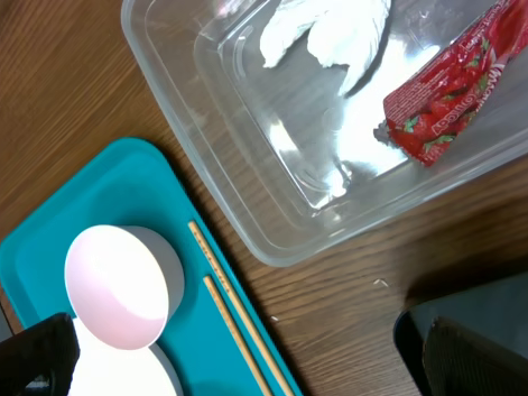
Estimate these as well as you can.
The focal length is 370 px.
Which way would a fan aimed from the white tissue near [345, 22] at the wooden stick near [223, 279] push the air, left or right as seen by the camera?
left

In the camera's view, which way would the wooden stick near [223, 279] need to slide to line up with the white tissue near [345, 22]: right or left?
right

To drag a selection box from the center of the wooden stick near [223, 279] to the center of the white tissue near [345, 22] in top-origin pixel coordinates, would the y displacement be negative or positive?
negative

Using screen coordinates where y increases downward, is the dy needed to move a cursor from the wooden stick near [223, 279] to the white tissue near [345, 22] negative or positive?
negative

